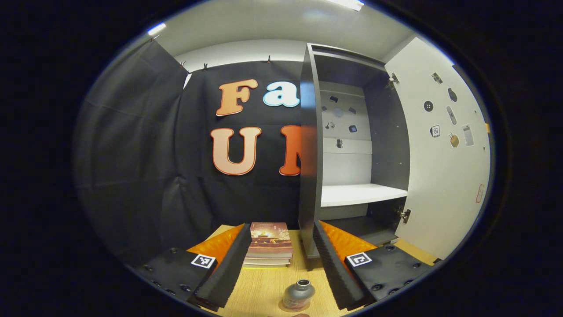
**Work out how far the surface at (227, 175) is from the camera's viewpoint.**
76.9 cm.

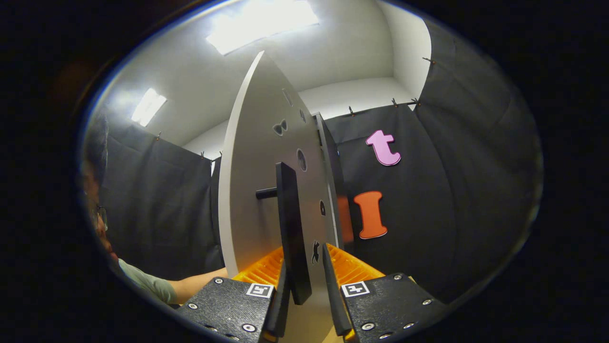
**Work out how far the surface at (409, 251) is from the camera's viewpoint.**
56.1 cm.

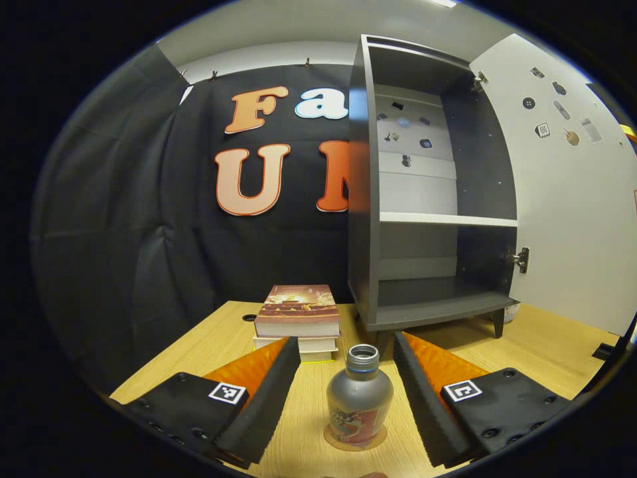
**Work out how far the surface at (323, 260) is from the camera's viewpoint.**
74.6 cm.

